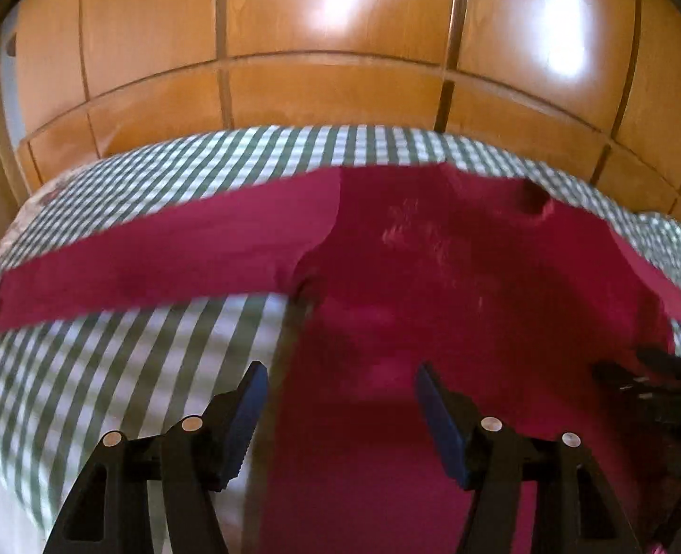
Work out how far the green-checked cloth near <107, 339> is from the camera's viewpoint. (Unit: cm) Leave out the unit.
16.2
How far from the camera would you say the wooden cabinet near <324, 50> is in cm? Leave out the unit.
37.2
Estimate depth: the spot at <338, 163>. (Unit: cm) Leave out the unit.
34.9
distance from camera to the spot at <226, 424> in cm? Leave out the unit.
7.0
What's the camera depth reading for the spot at <92, 338> in cm? Leave out the unit.
16.1
Quick one: depth of the spot at <210, 198> in cm? Leave out the unit.
27.0
How far would I have to move to get from the green-checked cloth near <107, 339> to the wooden cabinet near <324, 50> in a straight line in cm? Leave out the unit.
48.9
I'd like the distance from the camera to the spot at <245, 523>. (Unit: cm) Leave out the unit.
9.5
